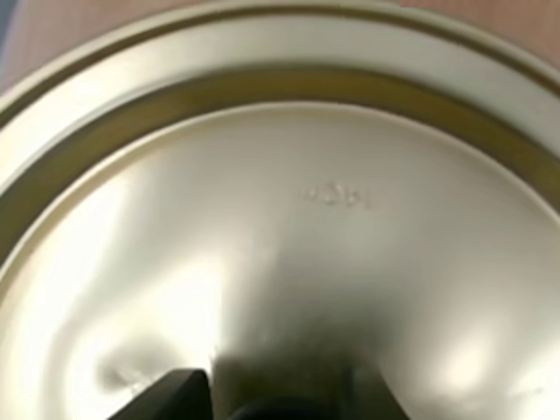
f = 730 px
I want to know how far the spot at pixel (425, 216) is from the camera. [inches]

5.8

How far is the spot at pixel (67, 36) from me, looking through this camera in inches?

14.2

How far does the camera sit from the lid near (341, 244) in inches?

5.9

The spot at pixel (376, 235) — depth in inches?

5.8

